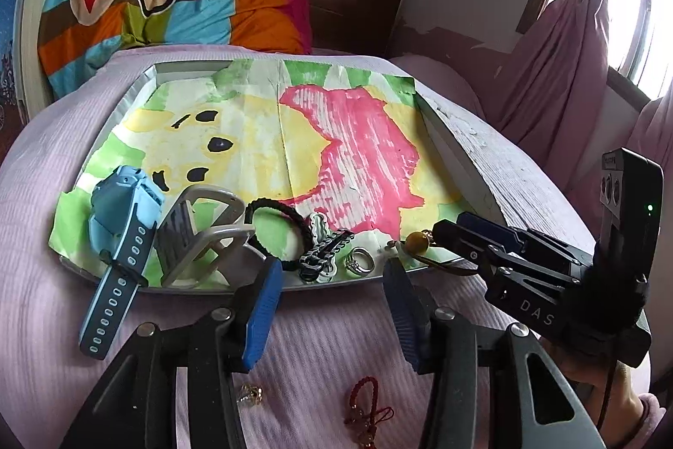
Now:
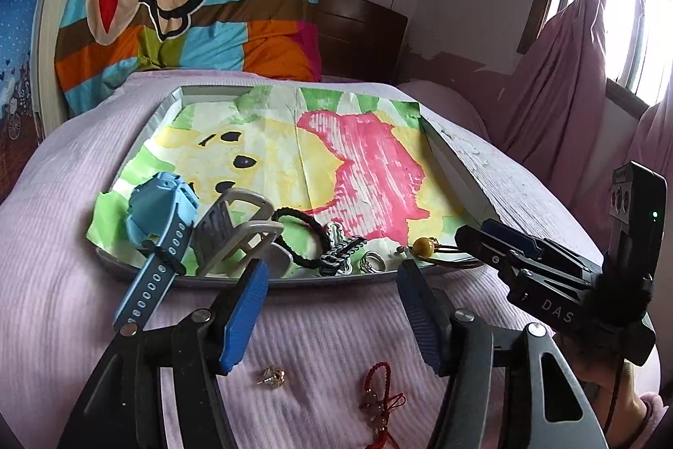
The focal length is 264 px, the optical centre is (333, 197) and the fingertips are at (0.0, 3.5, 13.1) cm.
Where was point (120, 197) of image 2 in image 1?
[85, 194]
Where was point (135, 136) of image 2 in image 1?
[103, 122]
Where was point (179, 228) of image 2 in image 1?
[138, 233]
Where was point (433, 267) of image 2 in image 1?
[427, 267]
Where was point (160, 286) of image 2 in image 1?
[122, 301]
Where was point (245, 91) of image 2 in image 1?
[224, 66]
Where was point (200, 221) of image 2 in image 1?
[163, 222]
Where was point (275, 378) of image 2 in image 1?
[252, 396]
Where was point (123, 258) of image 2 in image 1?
[88, 266]
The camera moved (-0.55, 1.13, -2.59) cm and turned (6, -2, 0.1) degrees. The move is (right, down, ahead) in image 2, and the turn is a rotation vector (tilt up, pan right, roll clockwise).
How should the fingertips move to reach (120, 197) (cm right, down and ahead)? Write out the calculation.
Same point in image 1: (85, 194)
Lens distortion: significant, but it mostly cancels in the depth
With the camera's turn undone = (85, 194) rotated by (-6, 2, -0.1) degrees = (101, 222)
Parallax in y = 222 - 197 = 25 px
Pixels from centre = 222 - 197 = 25 px
Depth = (focal length × move down - pixels from centre × move ahead) / parallax = (264 × 1.13 - 25 × (-2.59)) / 25 = (298.32 - (-64.75)) / 25 = 363.07 / 25 = 14.5 cm
Right of the camera ≈ -15.3 cm
Down from the camera ≈ 0.0 cm
From the fingertips = (right, down, depth) - fingertips = (-15.3, 0.0, 14.5) - (0.0, 3.5, 13.1) = (-15.3, -3.5, 1.4) cm
Between the fingers? no
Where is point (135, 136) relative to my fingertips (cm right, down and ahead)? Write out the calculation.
Same point in image 1: (103, 122)
Lens distortion: too large to triangulate
Depth by eye ≈ 21.0 cm
Right of the camera ≈ -20.4 cm
Down from the camera ≈ -6.3 cm
From the fingertips = (right, down, depth) - fingertips = (-20.4, -6.3, 21.0) - (0.0, 3.5, 13.1) = (-20.4, -9.8, 7.9) cm
Between the fingers? no
